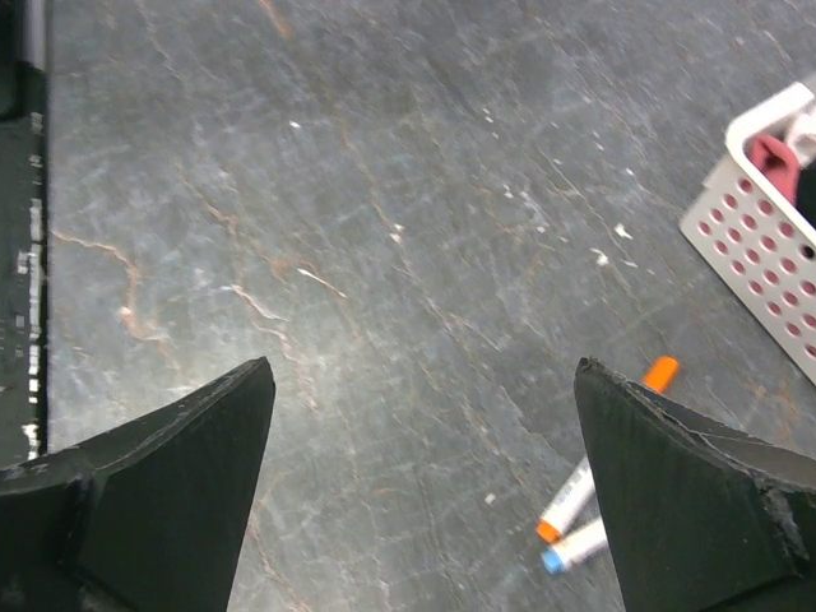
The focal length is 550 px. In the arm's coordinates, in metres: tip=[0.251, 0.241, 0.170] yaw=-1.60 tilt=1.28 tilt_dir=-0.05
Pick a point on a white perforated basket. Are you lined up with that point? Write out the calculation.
White perforated basket: pixel (783, 255)
Where the gripper would land if it went straight down: (411, 450)
Offset right in the picture ≈ 0.188 m
Offset up in the picture ≈ 0.090 m
Picture right, in the arm's axes = (cos(yaw), sin(yaw)) = (cos(-1.60), sin(-1.60)) = (-0.029, -1.000)
Picture up, in the arm's axes = (-sin(yaw), cos(yaw)) = (1.000, -0.029)
Move = offset right * picture right + offset up * picture up = 0.188 * (-0.029, -1.000) + 0.090 * (1.000, -0.029) = (0.085, -0.191) m
New position = tip + move = (0.251, 0.241) + (0.085, -0.191) = (0.336, 0.050) m
Length of the move = sqrt(0.085^2 + (-0.191)^2) = 0.209 m
Lined up (within 0.02 m)? 0.209 >= 0.02, so no
